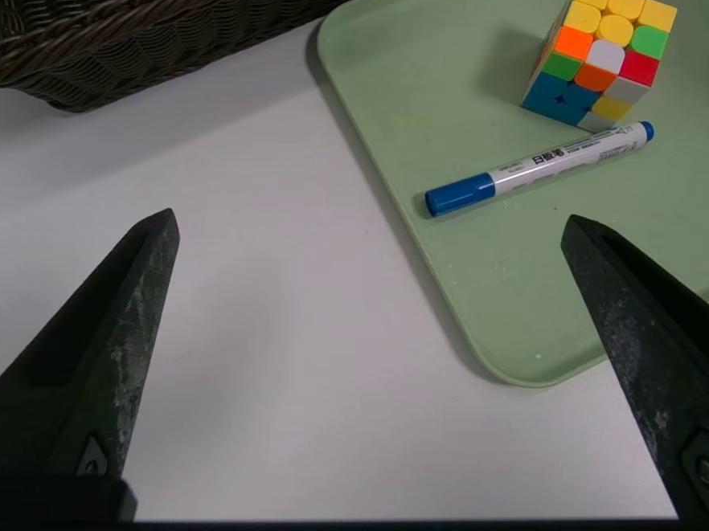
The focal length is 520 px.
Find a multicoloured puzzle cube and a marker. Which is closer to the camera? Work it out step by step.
Multicoloured puzzle cube: pixel (599, 59), depth ≈ 27.5 cm
Marker: pixel (620, 140), depth ≈ 30.5 cm
Compare the depths: 27.5 < 30.5
Closer to the camera: multicoloured puzzle cube
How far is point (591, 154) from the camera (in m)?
0.30
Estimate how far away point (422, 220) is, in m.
0.31
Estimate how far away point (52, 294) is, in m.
0.30
